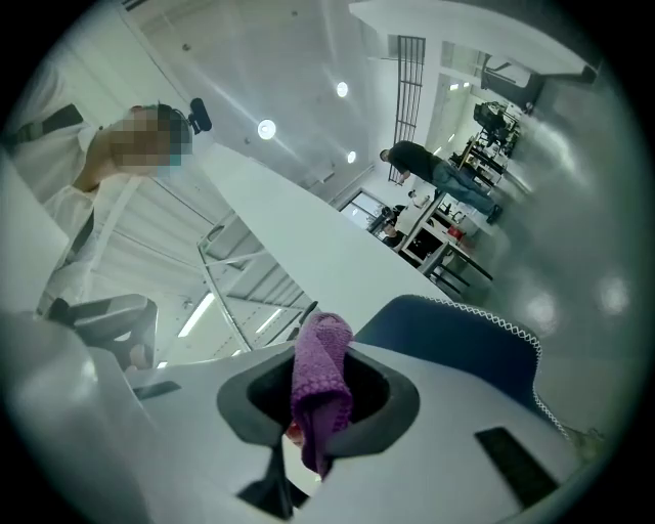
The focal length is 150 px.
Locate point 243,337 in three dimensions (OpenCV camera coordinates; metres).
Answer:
(-0.378, 0.339, 0.636)

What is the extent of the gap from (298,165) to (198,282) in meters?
4.291

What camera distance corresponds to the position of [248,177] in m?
0.633

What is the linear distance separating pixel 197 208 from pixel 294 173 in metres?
3.794

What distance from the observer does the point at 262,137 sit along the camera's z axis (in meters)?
2.907

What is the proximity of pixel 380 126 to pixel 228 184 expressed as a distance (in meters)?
5.984

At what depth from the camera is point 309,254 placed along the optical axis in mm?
442

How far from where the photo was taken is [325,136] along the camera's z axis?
4.151m

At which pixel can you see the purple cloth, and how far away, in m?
(322, 392), 0.058 m

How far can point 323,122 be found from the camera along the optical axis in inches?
147.03

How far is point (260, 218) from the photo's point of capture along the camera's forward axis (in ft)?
1.749

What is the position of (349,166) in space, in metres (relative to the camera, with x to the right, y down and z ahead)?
(1.031, -4.037, 5.694)

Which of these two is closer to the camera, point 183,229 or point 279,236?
point 279,236

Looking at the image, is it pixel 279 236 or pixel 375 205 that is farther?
pixel 375 205

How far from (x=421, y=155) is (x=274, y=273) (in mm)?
1984

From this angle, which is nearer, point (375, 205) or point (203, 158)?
point (203, 158)

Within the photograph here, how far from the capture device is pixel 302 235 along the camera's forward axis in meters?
0.466

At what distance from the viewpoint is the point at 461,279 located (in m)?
1.006

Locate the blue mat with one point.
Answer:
(463,347)
